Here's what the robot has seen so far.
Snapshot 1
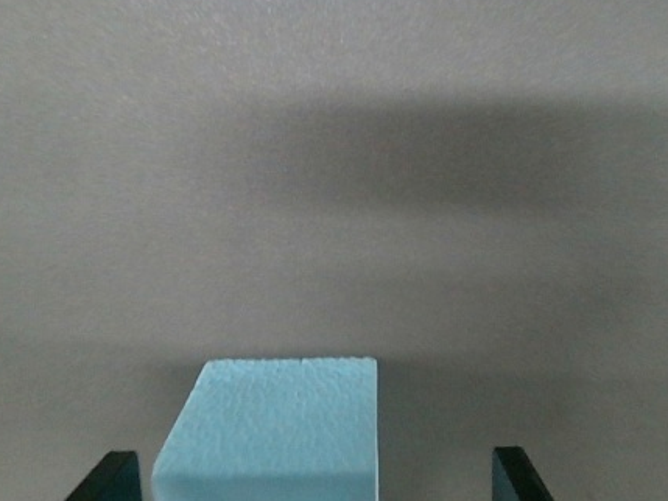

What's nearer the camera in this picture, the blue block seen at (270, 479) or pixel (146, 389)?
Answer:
The blue block seen at (270, 479)
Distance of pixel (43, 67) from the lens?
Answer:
0.173 m
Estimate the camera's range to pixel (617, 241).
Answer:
0.179 m
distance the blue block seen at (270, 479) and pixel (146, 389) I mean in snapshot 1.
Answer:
0.077 m
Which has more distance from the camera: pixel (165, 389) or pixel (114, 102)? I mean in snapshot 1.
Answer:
Pixel (165, 389)
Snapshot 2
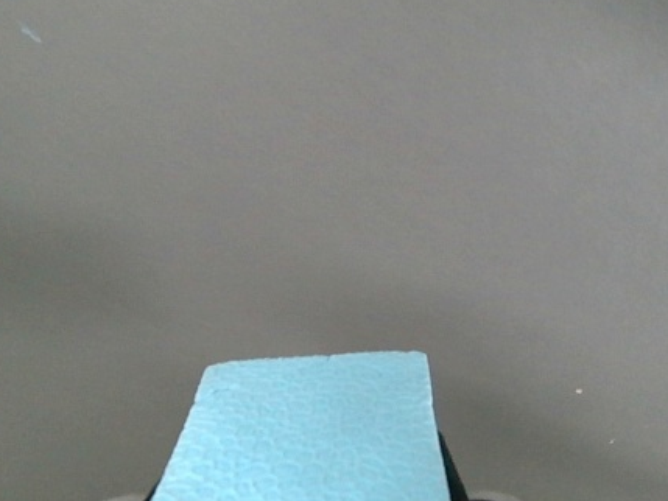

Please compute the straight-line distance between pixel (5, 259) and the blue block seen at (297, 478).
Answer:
0.334 m
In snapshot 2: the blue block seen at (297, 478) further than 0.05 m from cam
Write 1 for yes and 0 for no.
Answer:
1
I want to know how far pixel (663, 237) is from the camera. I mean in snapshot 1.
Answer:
0.177 m
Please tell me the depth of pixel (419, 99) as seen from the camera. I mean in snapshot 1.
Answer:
0.169 m
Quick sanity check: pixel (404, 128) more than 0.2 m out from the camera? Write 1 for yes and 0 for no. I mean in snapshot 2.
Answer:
1
